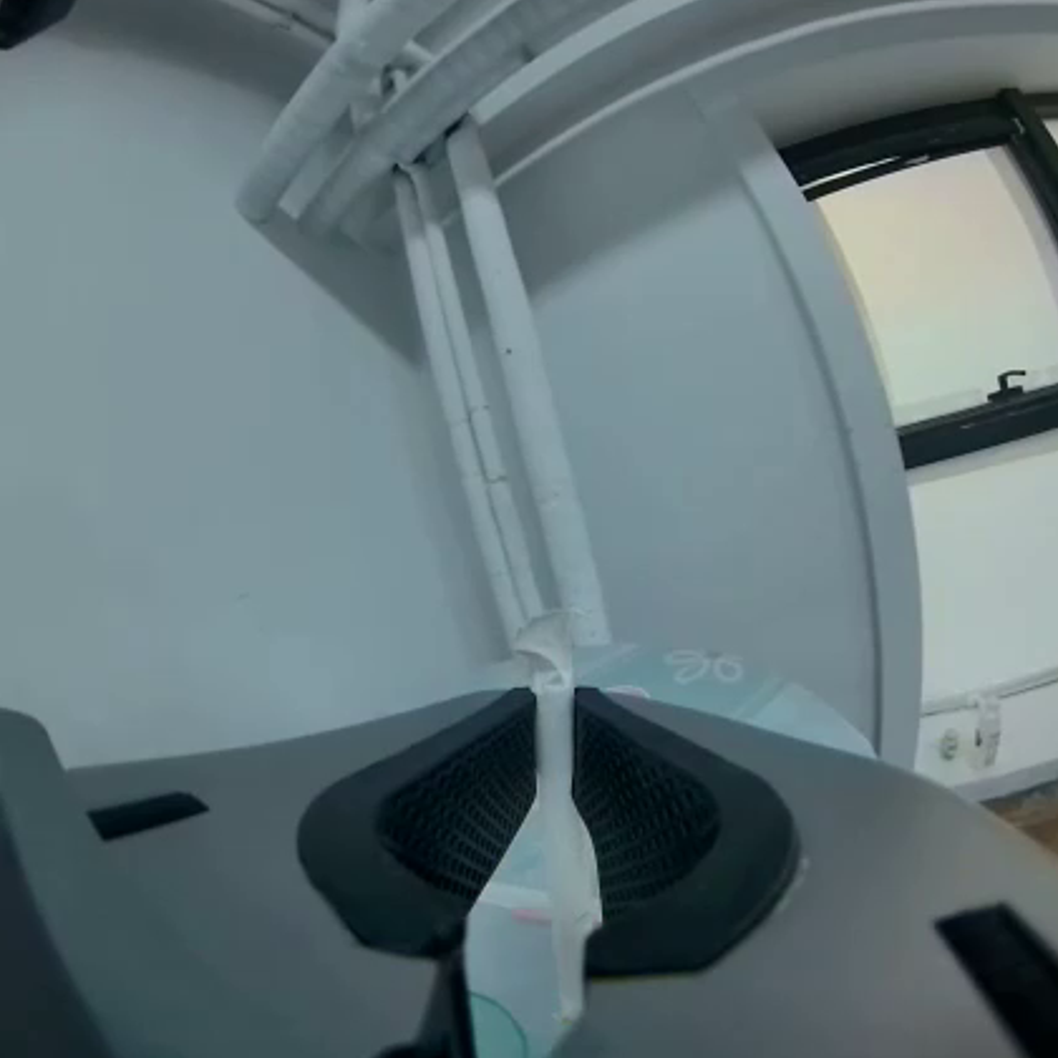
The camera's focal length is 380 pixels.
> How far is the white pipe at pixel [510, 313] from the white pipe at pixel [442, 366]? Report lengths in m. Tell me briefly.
It's about 0.200 meters.
